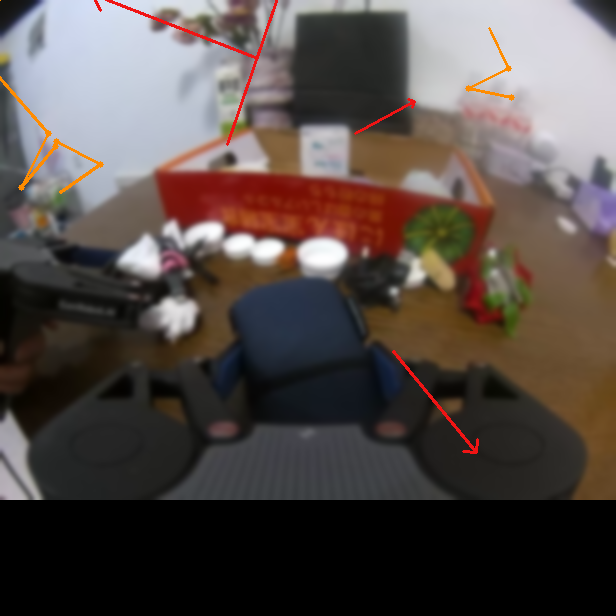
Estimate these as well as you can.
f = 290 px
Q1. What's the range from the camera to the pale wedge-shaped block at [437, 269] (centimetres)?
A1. Estimated at 20.8 cm.

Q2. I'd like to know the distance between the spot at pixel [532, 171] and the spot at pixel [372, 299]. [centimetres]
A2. I'd say 55.8 cm.

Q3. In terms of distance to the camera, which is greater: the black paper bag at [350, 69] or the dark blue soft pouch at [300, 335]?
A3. My answer is the black paper bag.

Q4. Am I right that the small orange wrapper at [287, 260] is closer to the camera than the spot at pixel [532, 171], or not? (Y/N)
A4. Y

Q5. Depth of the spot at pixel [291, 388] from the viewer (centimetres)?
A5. Depth: 11.5 cm.

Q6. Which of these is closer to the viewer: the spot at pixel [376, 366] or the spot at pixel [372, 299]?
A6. The closer one is the spot at pixel [376, 366].

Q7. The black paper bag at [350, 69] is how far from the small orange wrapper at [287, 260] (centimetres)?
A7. approx 51.2 cm

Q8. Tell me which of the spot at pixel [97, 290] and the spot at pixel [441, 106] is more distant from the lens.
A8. The spot at pixel [441, 106].

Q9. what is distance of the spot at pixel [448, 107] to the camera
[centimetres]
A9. Somewhere near 46.6 cm.

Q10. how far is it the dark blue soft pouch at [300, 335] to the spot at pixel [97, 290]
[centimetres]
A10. Roughly 11.6 cm.

